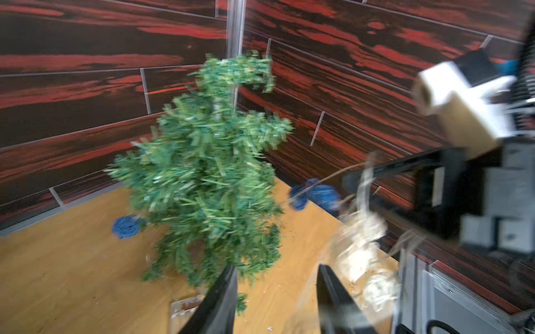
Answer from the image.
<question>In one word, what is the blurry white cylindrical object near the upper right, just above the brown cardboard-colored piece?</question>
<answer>Roll</answer>
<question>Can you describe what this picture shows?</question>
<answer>A bushy green artificial plant stands on a light wooden surface in a corner of dark red-streaked panels, with blue bundles nearby and blurry equipment on the right.</answer>
<question>Tell me the along-axis distance from the gripper's tips to the tree at (202, 173). Report lengths in mm.</question>
<answer>Around 132 millimeters.</answer>
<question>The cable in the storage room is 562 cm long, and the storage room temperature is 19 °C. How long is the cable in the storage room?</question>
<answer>The cable in the storage room is 562 cm long.</answer>
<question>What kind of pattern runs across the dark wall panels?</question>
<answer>Reddish wood-grain streaks</answer>
<question>Left or right: which way must the jaws travel to line up with the tree at (202, 173)?</question>
<answer>Left.</answer>
